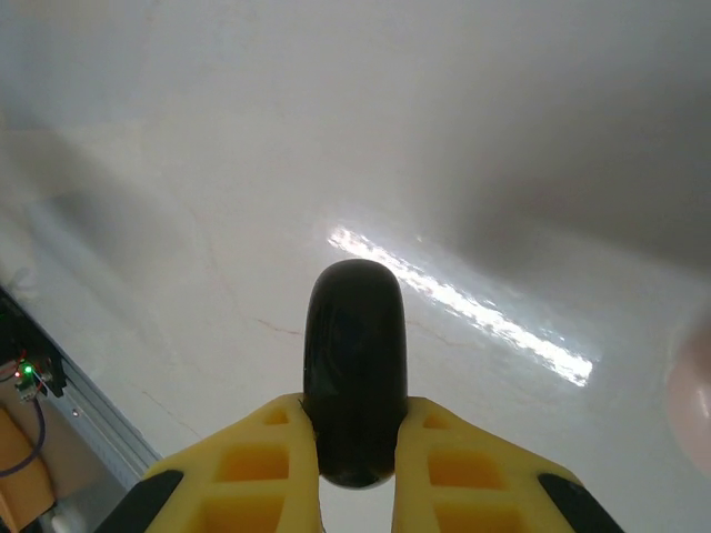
Is it the spot at pixel <34, 198> or the spot at pixel <142, 81> that's closer to the camera?
Answer:
The spot at pixel <142, 81>
From where the camera stands, is the spot at pixel <663, 395> or the spot at pixel <162, 238> closer?
Answer:
The spot at pixel <663, 395>
For this image, is the camera closer to the spot at pixel <143, 362> or not, when compared with the spot at pixel <92, 44>? Return a boolean.
Answer:
False
Tell me the distance from the viewpoint to the spot at pixel <622, 452>. In centimeters, please.
Answer:
12.6 cm
Find the distance between the spot at pixel <162, 238> and the spot at pixel <663, 395>. In centimeters, please.
Answer:
23.3 cm
Please estimate how far the spot at pixel <34, 198> lies from the spot at pixel <92, 44>. In centimeters, please.
Answer:
18.0 cm
